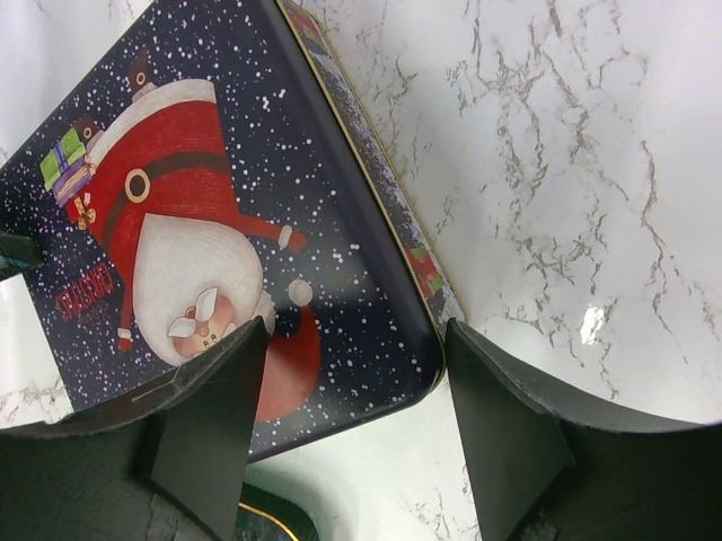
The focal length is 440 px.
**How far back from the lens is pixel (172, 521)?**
0.077 m

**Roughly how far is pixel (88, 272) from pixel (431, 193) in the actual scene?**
0.149 m

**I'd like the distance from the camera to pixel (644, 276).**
0.163 m

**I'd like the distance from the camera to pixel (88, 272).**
0.184 m

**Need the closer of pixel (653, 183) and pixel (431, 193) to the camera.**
Pixel (653, 183)

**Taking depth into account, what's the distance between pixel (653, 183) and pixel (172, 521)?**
0.178 m

